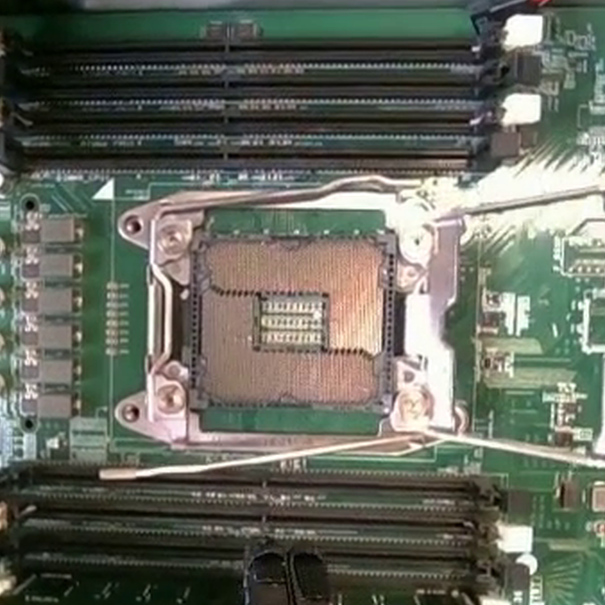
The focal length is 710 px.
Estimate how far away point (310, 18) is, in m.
0.20
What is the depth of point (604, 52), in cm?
19.7
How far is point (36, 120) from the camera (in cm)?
20.6
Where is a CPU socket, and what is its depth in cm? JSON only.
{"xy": [281, 317], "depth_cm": 20.6}
